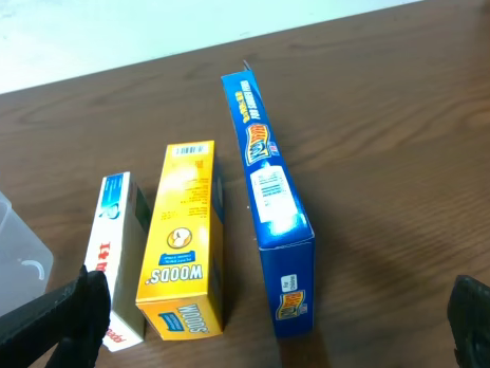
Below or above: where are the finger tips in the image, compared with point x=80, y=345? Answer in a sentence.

In the image, the finger tips are above point x=80, y=345.

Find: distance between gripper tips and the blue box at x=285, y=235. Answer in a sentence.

From the end effector fingertips to the blue box at x=285, y=235 it is 0.062 metres.

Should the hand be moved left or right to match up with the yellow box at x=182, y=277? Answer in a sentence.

The yellow box at x=182, y=277 lies to the gripper's left.

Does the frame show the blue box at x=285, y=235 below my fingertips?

No.

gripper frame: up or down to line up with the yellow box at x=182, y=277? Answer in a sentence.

For pointing at the yellow box at x=182, y=277, the required vertical shift in the gripper frame is down.

